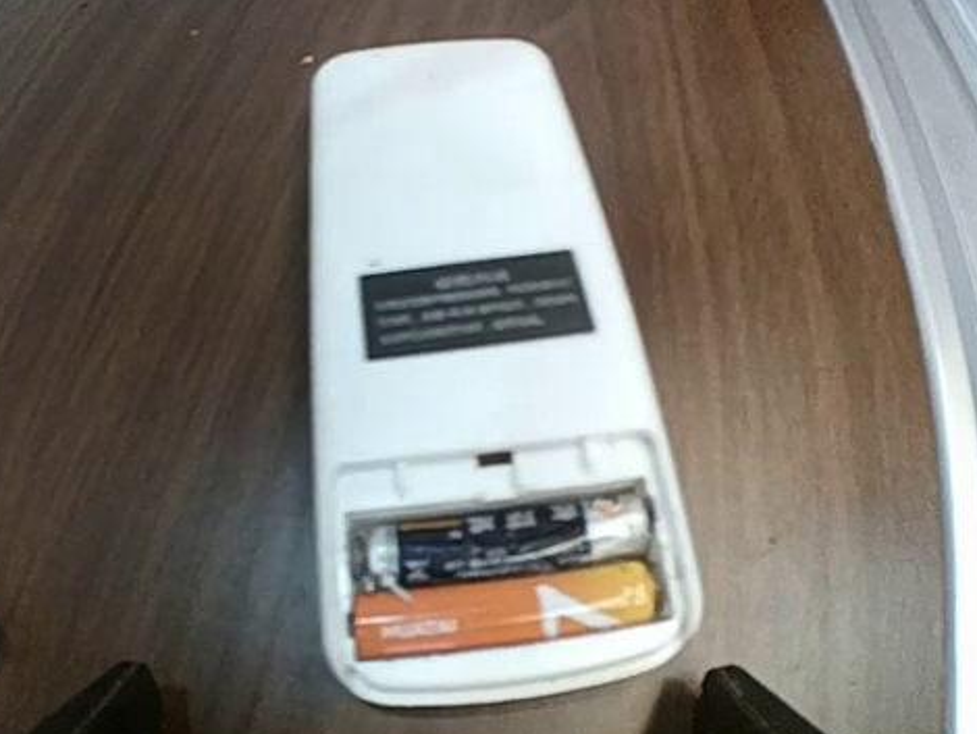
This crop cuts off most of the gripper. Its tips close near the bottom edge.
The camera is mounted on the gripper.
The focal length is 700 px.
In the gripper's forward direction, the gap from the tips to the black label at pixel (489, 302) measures 4.3 centimeters.
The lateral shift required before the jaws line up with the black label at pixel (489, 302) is 1.0 centimeters to the right.
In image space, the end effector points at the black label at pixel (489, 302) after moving up.
